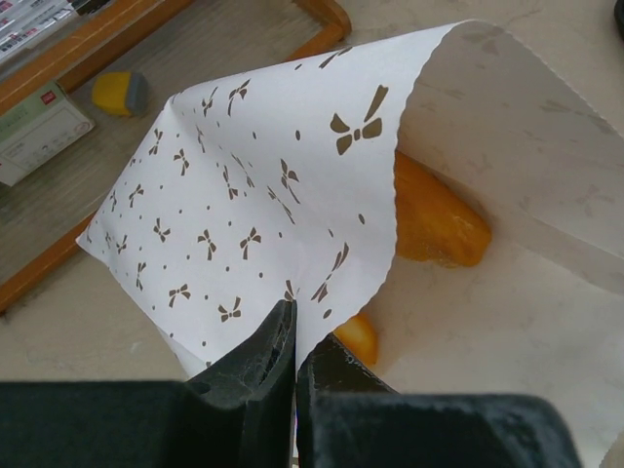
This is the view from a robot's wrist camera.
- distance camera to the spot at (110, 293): 432 mm
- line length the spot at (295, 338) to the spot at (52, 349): 417 mm
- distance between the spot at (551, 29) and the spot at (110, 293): 565 mm
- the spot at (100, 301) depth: 430 mm
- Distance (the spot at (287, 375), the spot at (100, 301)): 408 mm
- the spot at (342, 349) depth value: 97 mm
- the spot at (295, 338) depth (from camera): 105 mm
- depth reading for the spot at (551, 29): 471 mm
